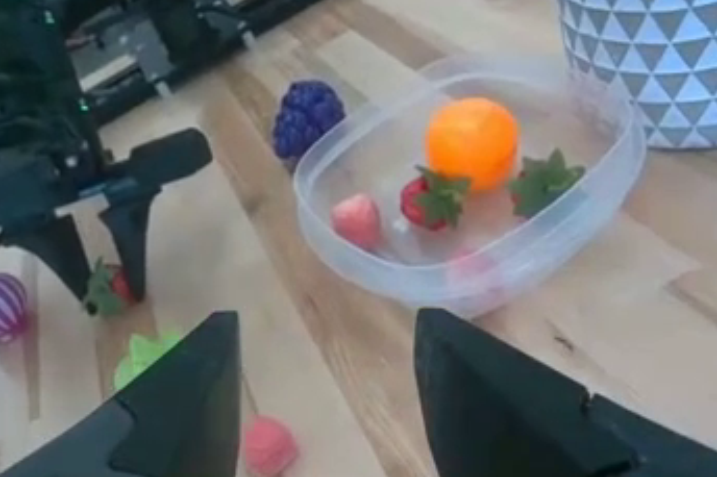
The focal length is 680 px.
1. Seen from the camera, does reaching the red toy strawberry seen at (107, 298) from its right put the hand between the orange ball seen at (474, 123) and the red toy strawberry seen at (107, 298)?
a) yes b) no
a
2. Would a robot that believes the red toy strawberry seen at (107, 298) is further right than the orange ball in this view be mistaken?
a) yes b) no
a
